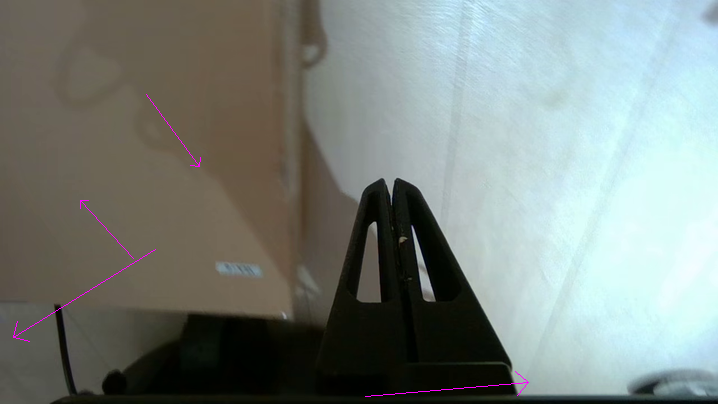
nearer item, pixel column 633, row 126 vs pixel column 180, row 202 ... pixel column 180, row 202
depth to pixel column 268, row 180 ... 0.292 meters
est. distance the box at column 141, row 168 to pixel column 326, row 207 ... 0.232 meters
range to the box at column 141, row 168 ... 0.290 meters
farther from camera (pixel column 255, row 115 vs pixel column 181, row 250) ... pixel column 181, row 250
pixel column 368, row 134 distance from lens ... 0.419 meters
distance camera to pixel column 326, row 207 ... 0.477 meters
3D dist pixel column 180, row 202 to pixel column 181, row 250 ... 0.051 meters
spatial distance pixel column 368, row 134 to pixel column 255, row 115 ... 0.177 meters
